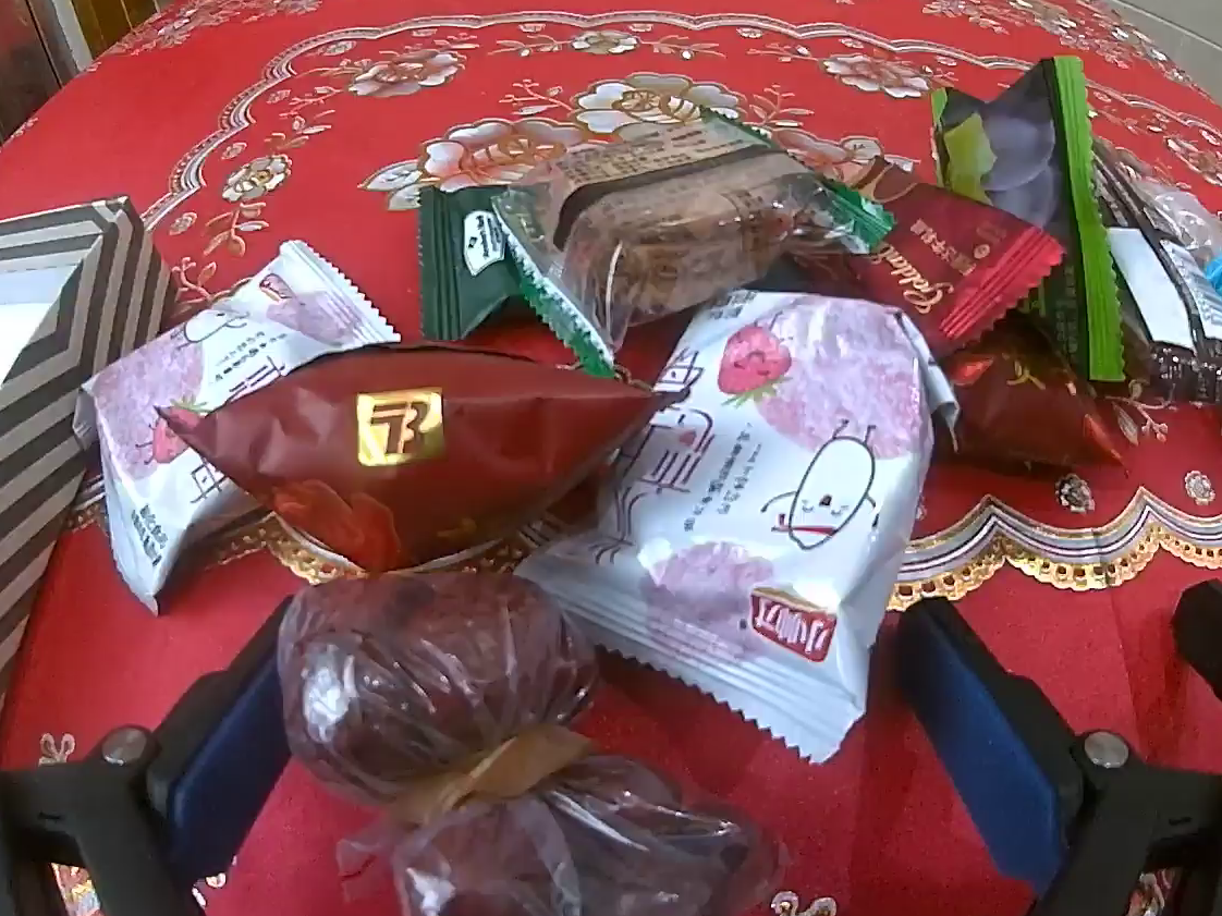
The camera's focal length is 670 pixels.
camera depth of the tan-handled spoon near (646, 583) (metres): not in view
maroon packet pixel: (406, 446)
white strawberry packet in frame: YES
